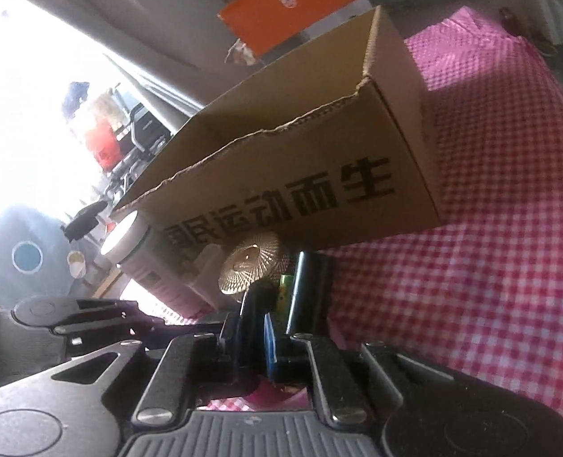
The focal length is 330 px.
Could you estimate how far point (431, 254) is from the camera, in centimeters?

19.1cm, roughly.

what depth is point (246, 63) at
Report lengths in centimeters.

107.3cm, roughly.

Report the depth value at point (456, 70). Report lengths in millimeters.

It's about 312mm away.

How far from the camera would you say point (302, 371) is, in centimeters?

Maybe 8.9cm.

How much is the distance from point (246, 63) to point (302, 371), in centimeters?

The distance is about 117.3cm.

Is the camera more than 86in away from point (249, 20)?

No.

